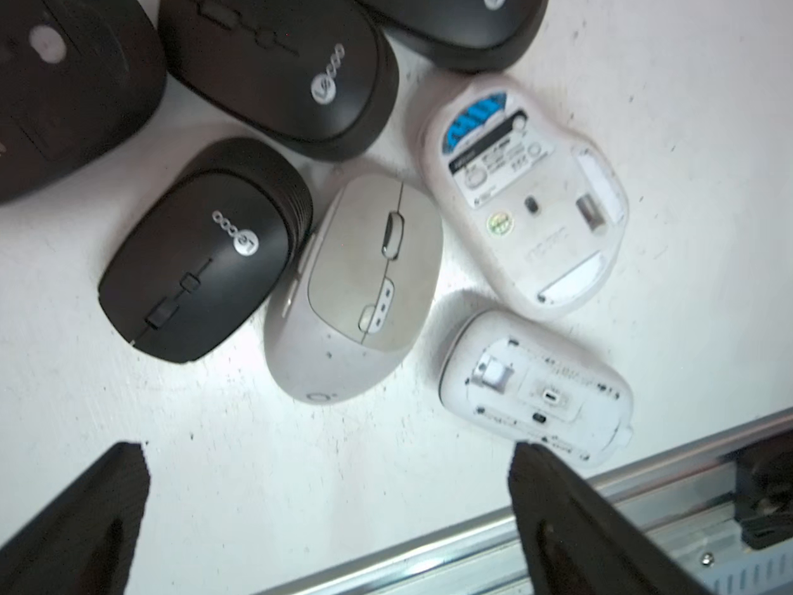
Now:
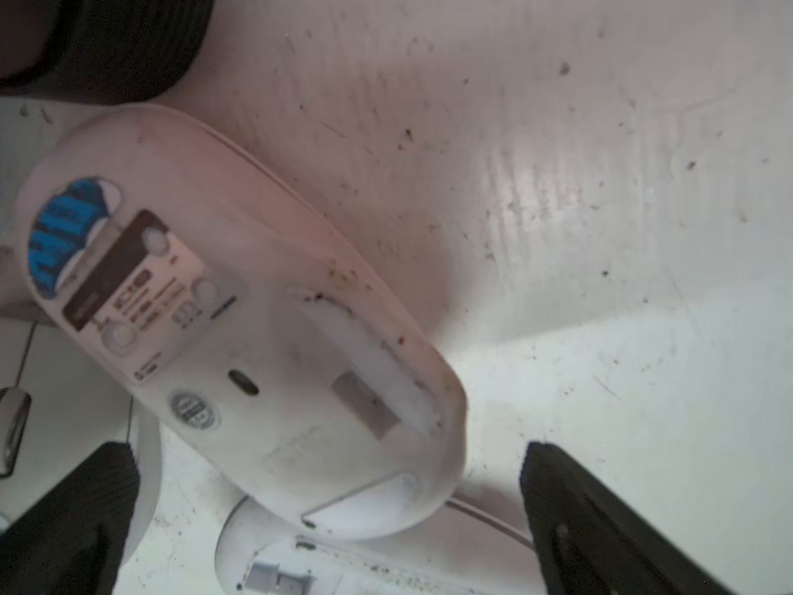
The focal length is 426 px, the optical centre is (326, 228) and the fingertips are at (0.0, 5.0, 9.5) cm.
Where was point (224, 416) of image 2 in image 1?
[516, 225]
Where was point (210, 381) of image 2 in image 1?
[516, 204]
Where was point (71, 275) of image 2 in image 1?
[466, 141]
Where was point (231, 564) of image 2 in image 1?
[464, 362]
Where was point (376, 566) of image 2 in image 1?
[548, 358]
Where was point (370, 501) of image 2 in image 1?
[580, 273]
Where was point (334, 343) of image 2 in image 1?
[586, 176]
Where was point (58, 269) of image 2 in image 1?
[461, 137]
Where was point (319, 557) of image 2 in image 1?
[519, 352]
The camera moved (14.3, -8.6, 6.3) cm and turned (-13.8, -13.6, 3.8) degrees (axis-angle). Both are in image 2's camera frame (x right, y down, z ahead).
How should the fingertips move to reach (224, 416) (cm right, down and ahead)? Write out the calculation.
Match in image 1: (516, 225)
Lens distortion: small
Corrected for the turn = (516, 225) rotated by (13.8, 13.6, -3.8) degrees = (661, 92)
Parallax in x = 661 - 224 = 437 px
Pixels from centre = 661 - 326 = 335 px
Depth = (focal length × move right - pixels from centre × move ahead) / parallax = (426 × 14.3 - 335 × 6.3) / 437 = (6091.8 - 2110.5) / 437 = 3981.3 / 437 = 9.1 cm
Right of the camera ≈ -2.2 cm
Down from the camera ≈ 3.8 cm
Offset = (right, down, depth) - fingertips = (-2.2, 3.8, 9.1) - (0.0, 5.0, 9.5) = (-2.2, -1.2, -0.4) cm
Between the fingers? maybe
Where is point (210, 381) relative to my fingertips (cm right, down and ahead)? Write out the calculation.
Match in image 1: (516, 204)
Lens distortion: small
Corrected for the turn = (516, 204) rotated by (13.8, 13.6, -3.8) degrees = (663, 65)
Parallax in x = 663 - 210 = 453 px
Pixels from centre = 663 - 326 = 337 px
Depth = (focal length × move right - pixels from centre × move ahead) / parallax = (426 × 14.3 - 337 × 6.3) / 453 = (6091.8 - 2123.1) / 453 = 3968.7 / 453 = 8.8 cm
Right of the camera = (x - centre x) × depth / focal length = (210 - 326) × 8.8 / 426 = -2.4 cm
Down from the camera = (y - centre y) × depth / focal length = (381 - 228) × 8.8 / 426 = 3.2 cm
Offset = (right, down, depth) - fingertips = (-2.4, 3.2, 8.8) - (0.0, 5.0, 9.5) = (-2.4, -1.8, -0.7) cm
Between the fingers? no
